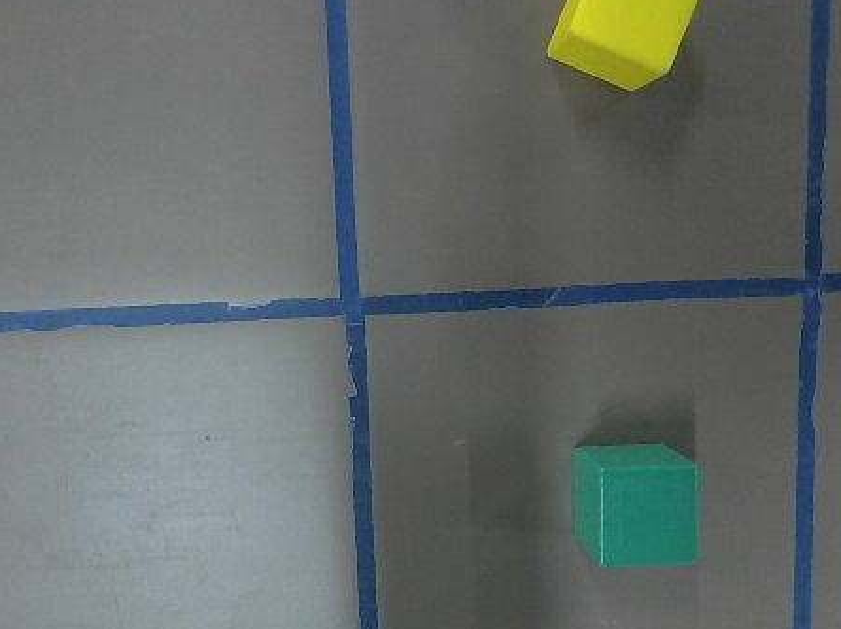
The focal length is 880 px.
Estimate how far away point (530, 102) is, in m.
0.436
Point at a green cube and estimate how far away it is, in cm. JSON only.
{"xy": [634, 505], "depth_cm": 41.6}
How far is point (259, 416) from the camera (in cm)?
44.9
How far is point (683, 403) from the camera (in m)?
0.462
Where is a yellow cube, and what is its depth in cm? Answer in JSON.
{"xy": [626, 4], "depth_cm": 38.5}
